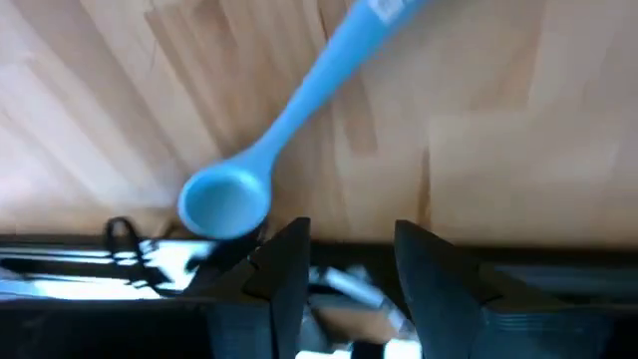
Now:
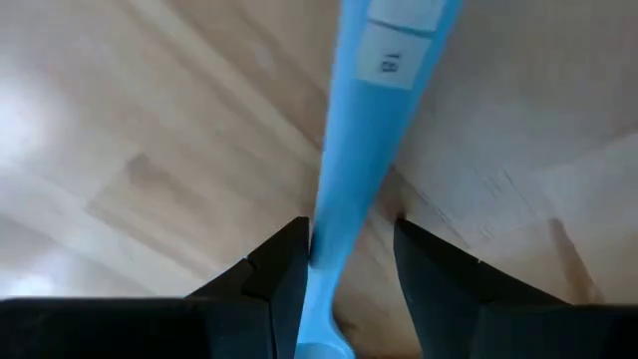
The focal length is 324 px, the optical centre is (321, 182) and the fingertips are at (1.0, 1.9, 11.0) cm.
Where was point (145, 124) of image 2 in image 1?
out of view
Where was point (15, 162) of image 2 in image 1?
out of view
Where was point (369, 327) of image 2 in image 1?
[290, 198]
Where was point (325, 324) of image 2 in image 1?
[262, 172]
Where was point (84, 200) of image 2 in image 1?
[151, 7]
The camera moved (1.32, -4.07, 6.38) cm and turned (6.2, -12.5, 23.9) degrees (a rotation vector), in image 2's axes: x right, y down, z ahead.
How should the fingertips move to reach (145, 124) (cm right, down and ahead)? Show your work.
Match in image 1: out of view, so can't triangulate
Estimated depth ≈ 9.1 cm
Right of the camera = (x - centre x) × depth / focal length = (145 - 321) × 9.1 / 324 = -4.9 cm
Down from the camera = (y - centre y) × depth / focal length = (124 - 182) × 9.1 / 324 = -1.6 cm
Offset = (right, down, depth) - fingertips = (-4.9, -1.6, 9.1) - (1.0, 1.9, 11.0) = (-5.9, -3.5, -1.9) cm
If I closed now, would that point be between the fingertips? no
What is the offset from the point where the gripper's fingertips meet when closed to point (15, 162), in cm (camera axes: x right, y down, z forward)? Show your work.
Match in image 1: out of view, so can't triangulate
Estimated depth ≈ 10.6 cm
Right of the camera = (x - centre x) × depth / focal length = (15 - 321) × 10.6 / 324 = -10.0 cm
Down from the camera = (y - centre y) × depth / focal length = (162 - 182) × 10.6 / 324 = -0.7 cm
Offset = (right, down, depth) - fingertips = (-10.0, -0.7, 10.6) - (1.0, 1.9, 11.0) = (-11.0, -2.6, -0.4) cm
If I closed now, would that point be between the fingertips? no
